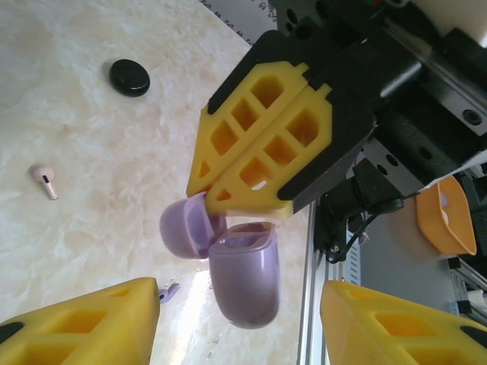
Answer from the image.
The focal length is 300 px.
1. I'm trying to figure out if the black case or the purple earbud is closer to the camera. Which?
purple earbud
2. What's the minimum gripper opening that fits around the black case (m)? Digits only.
0.047
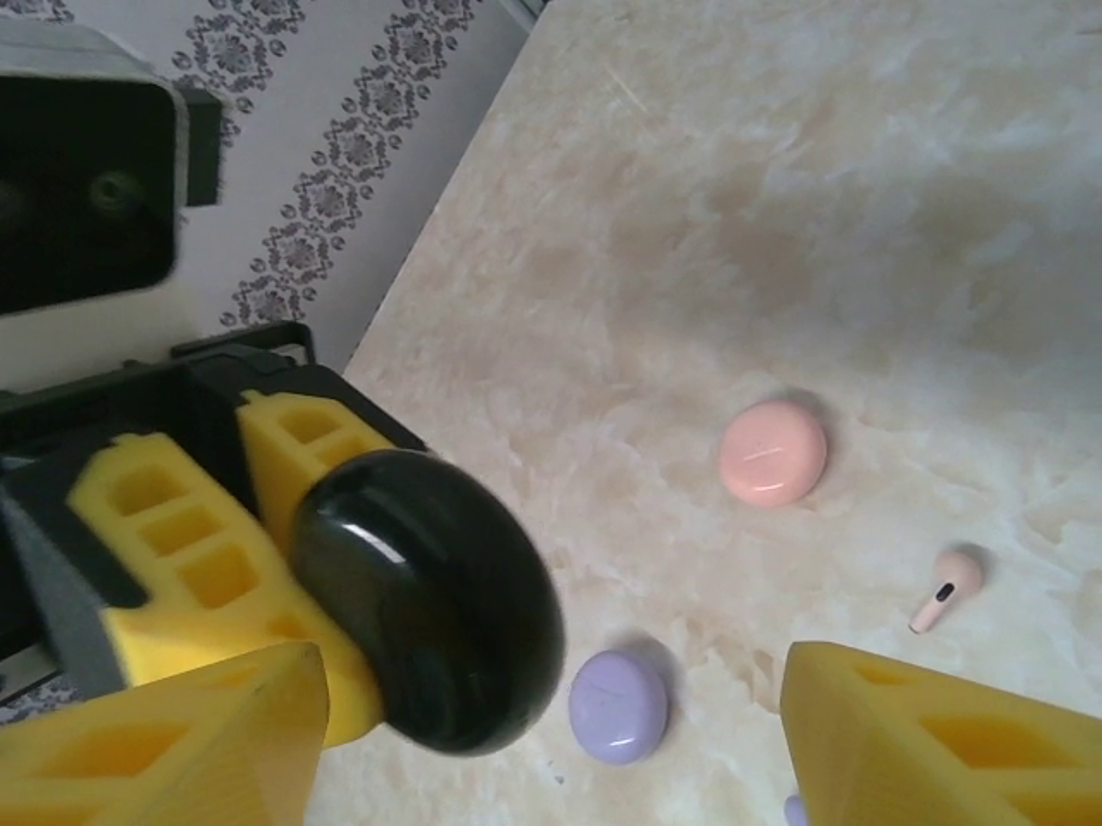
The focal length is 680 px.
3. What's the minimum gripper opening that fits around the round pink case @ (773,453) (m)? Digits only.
0.048
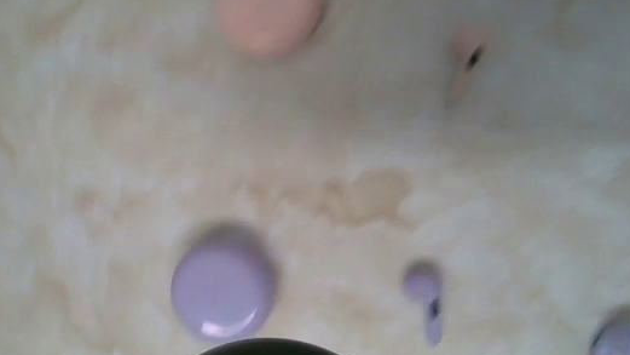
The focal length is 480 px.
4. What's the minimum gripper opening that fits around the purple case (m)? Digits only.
0.052
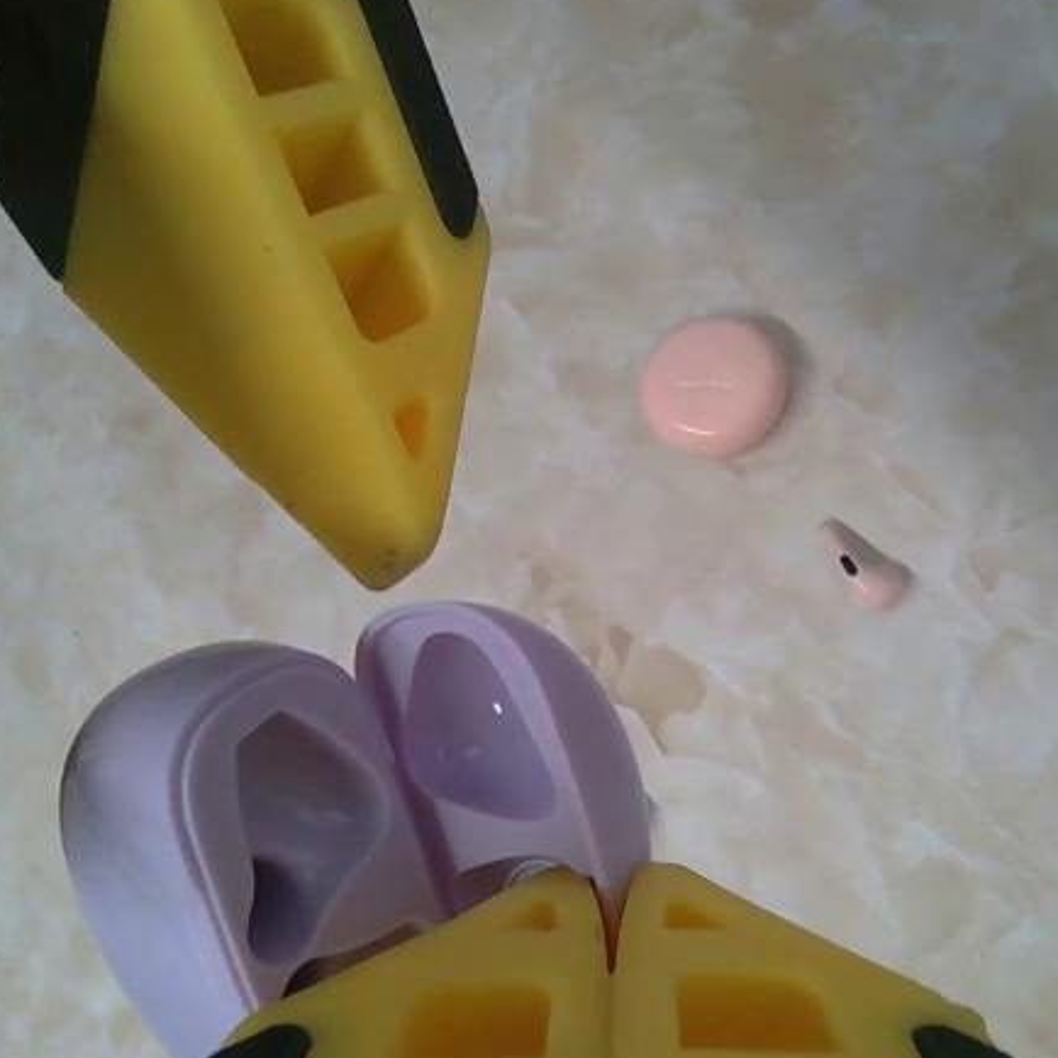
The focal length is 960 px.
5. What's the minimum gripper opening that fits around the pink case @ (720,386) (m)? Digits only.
0.048
